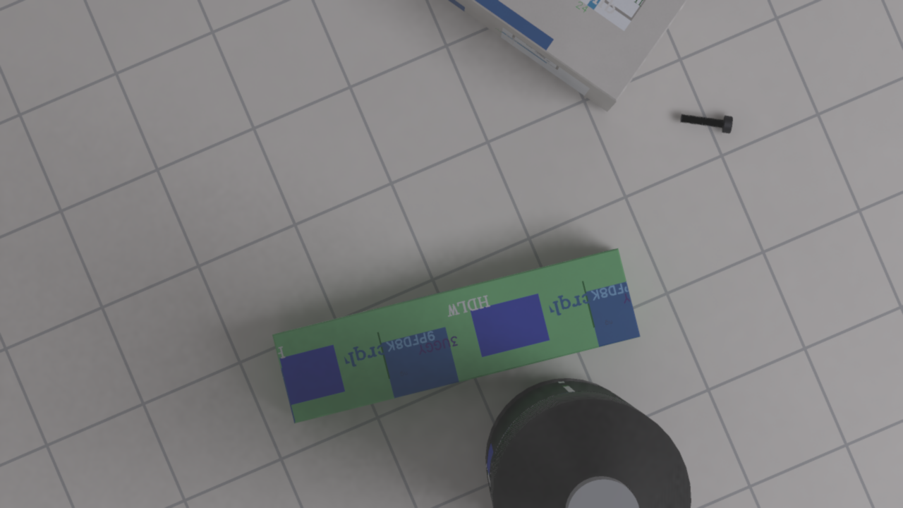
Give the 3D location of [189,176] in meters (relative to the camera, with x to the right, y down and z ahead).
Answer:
(-0.142, -0.042, 1.276)

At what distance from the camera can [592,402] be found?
103.9cm

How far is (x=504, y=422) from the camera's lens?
1.18m

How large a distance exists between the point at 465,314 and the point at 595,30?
16.4 centimetres

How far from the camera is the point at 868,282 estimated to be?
1.27 m

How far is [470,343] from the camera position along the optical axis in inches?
48.71

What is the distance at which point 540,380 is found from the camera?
1.27 metres

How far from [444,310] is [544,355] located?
0.189 feet

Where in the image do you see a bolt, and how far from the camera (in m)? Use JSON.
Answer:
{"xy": [710, 122], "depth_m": 1.270}

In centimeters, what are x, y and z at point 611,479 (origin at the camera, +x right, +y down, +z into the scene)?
(6.6, 9.3, 96.8)

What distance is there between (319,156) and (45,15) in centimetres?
16.7

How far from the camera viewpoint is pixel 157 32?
1.28 m

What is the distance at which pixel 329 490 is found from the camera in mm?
1273

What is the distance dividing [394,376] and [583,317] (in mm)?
105

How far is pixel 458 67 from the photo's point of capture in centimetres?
127.6
